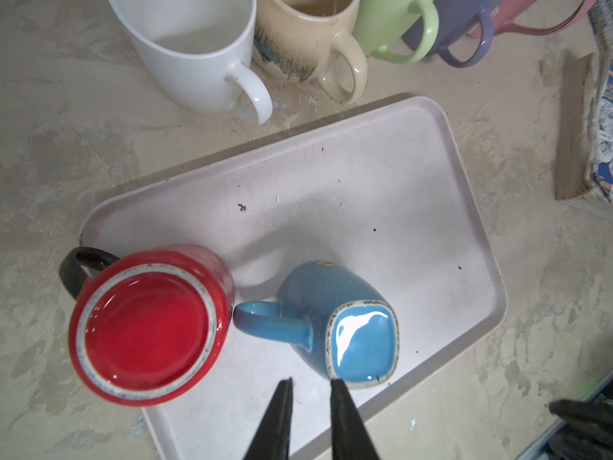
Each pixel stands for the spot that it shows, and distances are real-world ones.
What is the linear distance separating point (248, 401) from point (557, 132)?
0.498 meters

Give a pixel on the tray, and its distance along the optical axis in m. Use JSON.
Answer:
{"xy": [356, 180], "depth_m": 0.263}

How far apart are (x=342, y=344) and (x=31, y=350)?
0.790 ft

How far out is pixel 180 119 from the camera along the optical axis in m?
0.227

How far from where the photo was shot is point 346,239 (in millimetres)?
261

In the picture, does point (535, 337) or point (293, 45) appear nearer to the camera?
point (293, 45)

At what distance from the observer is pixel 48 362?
0.694ft

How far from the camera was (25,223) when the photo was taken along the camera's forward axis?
20.6 centimetres

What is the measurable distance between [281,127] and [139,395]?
213mm

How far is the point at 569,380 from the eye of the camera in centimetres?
34.9

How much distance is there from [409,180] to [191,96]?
0.221 m

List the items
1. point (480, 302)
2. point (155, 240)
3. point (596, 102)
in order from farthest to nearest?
point (596, 102), point (480, 302), point (155, 240)

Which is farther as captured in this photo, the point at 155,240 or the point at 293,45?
the point at 155,240

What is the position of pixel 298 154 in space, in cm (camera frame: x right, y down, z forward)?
(-0.7, -6.9, 24.8)

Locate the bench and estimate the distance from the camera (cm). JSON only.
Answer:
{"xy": [40, 160], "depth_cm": 20.7}

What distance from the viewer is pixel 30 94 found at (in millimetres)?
205

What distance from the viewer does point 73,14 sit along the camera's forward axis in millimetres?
209

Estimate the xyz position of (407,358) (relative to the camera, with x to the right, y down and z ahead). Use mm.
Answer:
(111, 132, 282)

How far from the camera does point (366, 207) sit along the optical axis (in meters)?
0.266
